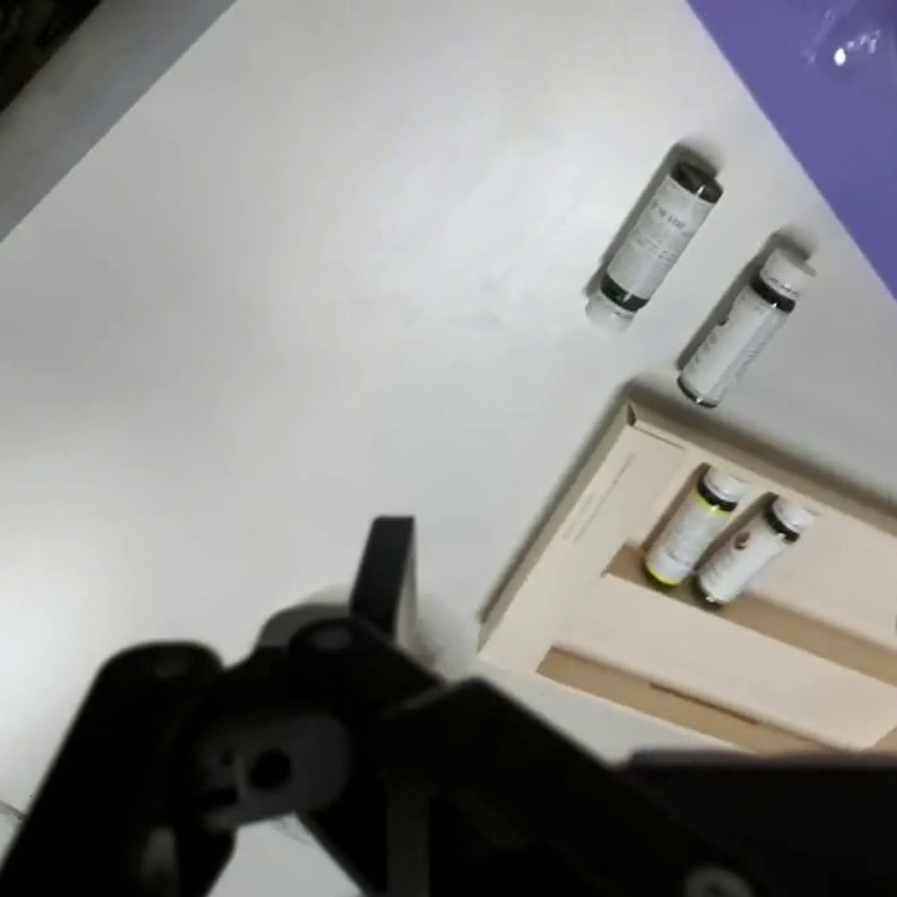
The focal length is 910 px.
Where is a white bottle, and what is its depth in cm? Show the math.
Location: (773, 531)
Edge pixels: (704, 596), (798, 506)
Size in pixels = √((798 - 704)² + (596 - 506)²) = 130 px
True size ≈ 7.3 cm
Depth = focal length × true size / size in pixels = 910 × 7.3 / 130 = 51.1 cm
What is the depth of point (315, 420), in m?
0.478
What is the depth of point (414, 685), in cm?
10.4
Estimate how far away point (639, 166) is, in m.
0.399
